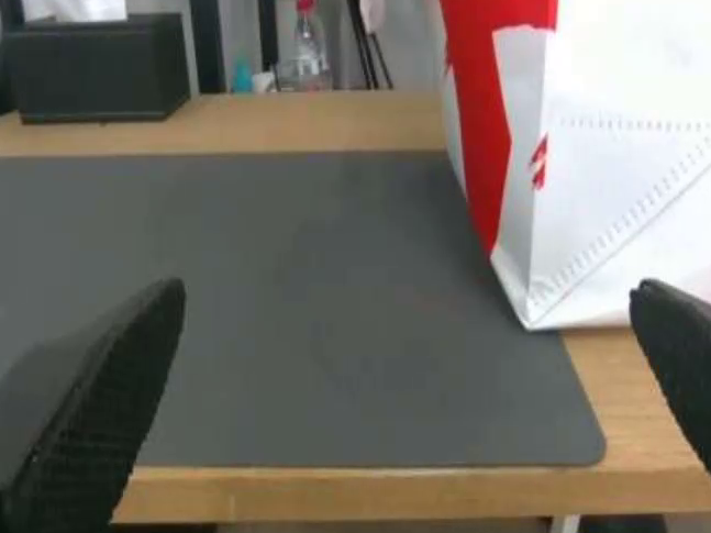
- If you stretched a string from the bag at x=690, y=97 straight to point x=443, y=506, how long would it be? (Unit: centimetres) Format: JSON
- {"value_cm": 20}
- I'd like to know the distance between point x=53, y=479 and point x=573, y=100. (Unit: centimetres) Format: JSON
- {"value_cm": 26}
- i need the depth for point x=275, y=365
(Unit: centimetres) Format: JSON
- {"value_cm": 29}
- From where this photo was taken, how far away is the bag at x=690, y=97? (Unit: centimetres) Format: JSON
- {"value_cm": 26}
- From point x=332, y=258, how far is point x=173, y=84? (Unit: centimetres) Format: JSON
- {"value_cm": 48}
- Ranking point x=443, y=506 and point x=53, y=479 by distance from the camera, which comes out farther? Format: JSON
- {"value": "point x=443, y=506"}
